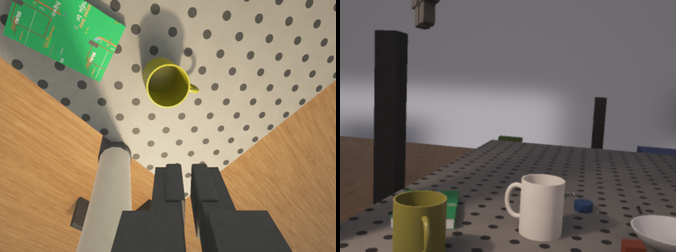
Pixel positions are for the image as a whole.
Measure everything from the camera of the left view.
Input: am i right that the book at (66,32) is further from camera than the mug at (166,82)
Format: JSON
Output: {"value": false}
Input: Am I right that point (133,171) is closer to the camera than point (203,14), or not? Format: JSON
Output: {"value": false}
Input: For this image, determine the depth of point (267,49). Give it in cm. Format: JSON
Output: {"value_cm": 51}
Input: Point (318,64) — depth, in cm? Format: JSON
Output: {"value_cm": 56}
